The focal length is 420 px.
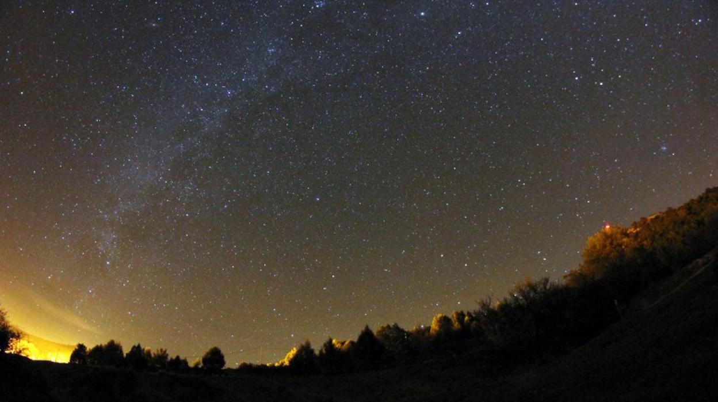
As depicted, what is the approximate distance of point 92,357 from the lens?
4431 cm

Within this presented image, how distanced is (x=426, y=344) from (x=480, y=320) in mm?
8264

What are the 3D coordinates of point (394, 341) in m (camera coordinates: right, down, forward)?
(3.86, 15.35, 46.16)

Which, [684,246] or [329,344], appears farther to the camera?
[329,344]

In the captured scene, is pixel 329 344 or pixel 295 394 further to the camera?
pixel 329 344

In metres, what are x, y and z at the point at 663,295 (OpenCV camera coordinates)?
(19.00, 5.90, 26.38)

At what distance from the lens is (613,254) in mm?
44469

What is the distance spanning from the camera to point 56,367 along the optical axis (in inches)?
1076

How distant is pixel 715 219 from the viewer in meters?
32.3

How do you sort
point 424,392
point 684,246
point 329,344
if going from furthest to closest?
point 329,344 > point 684,246 > point 424,392

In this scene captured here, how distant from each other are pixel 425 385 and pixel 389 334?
1915 cm

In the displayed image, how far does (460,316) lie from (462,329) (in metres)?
3.60

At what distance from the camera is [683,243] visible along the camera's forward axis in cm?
3506

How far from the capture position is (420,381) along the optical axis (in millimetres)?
29609

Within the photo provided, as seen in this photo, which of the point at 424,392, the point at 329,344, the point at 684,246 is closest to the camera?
the point at 424,392

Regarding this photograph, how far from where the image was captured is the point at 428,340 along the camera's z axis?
142 ft

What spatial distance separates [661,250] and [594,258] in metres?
15.0

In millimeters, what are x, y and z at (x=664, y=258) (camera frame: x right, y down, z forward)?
(23954, 4538, 33188)

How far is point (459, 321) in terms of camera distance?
155 feet

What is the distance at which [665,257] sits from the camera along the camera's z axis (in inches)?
1312

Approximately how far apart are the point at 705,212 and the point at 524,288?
18318mm

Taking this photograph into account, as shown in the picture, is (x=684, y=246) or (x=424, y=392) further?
(x=684, y=246)

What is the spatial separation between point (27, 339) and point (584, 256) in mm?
66260
